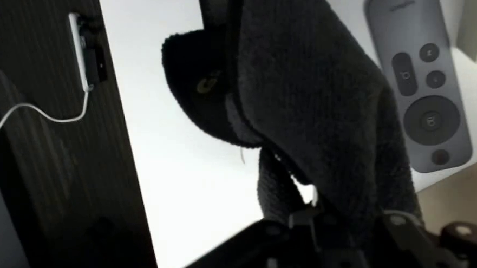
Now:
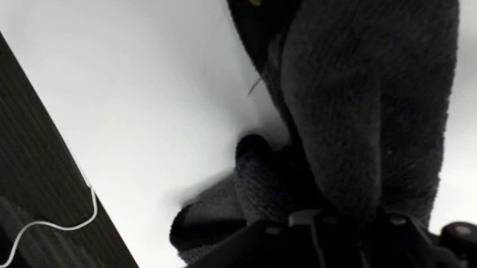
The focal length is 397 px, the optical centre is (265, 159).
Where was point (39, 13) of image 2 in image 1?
[131, 33]
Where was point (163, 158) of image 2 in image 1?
[171, 127]
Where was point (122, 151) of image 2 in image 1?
[150, 115]
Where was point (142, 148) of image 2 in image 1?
[161, 118]
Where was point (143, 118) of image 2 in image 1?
[167, 104]
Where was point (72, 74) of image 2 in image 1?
[137, 69]
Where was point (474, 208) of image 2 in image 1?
hidden
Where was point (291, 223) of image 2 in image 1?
on the gripper
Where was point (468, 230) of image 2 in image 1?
on the gripper
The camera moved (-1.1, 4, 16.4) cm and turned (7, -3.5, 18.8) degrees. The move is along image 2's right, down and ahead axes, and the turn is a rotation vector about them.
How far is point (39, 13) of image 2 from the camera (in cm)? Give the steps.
Match in image 1: (131, 33)
Lens distortion: small
With the camera's turn undone = (131, 33) rotated by (-7, 3.5, -18.8) degrees = (136, 129)
Disparity in y = 129 - 13 = 116 px
Pixels from centre = 129 - 159 = -30 px
Depth = (focal length * move down - pixels from centre * move ahead) / disparity = (397 * 4 - (-30) * 16.4) / 116 = (1588 - (-492)) / 116 = 2080 / 116 = 17.9 cm
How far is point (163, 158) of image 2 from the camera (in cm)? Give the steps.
Match in image 1: (171, 127)
Lens distortion: small
With the camera's turn undone = (171, 127) rotated by (-7, 3.5, -18.8) degrees = (198, 203)
Disparity in y = 203 - 158 = 45 px
Pixels from centre = 203 - 159 = 44 px
Depth = (focal length * move down - pixels from centre * move ahead) / disparity = (397 * 4 - 44 * 16.4) / 45 = (1588 - 721.6) / 45 = 866.4 / 45 = 19.3 cm
